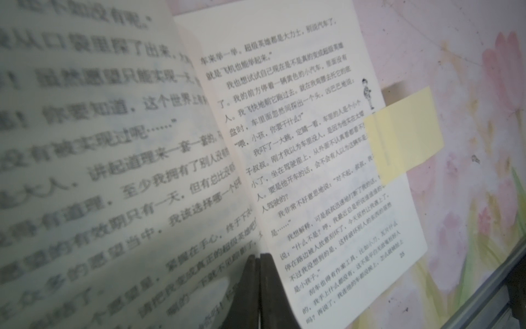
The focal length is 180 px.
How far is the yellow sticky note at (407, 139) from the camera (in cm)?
14.1
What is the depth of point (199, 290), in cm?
8.7
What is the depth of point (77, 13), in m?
0.064
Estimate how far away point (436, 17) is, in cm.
18.4
